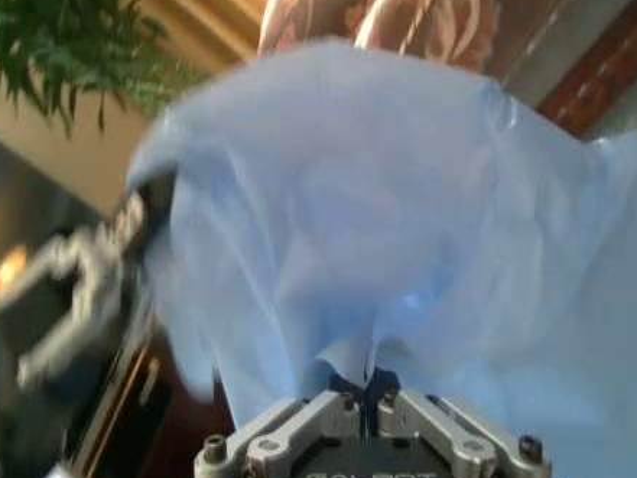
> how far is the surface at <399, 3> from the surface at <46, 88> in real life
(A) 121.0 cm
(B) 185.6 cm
B
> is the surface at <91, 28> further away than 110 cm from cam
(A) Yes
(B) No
A
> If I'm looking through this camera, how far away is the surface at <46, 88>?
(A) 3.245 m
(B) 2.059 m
B
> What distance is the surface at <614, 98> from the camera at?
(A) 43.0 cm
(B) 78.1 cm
B
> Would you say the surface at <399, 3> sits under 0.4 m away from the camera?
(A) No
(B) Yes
A
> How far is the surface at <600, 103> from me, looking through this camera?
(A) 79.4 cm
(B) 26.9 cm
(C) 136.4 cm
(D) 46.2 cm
A
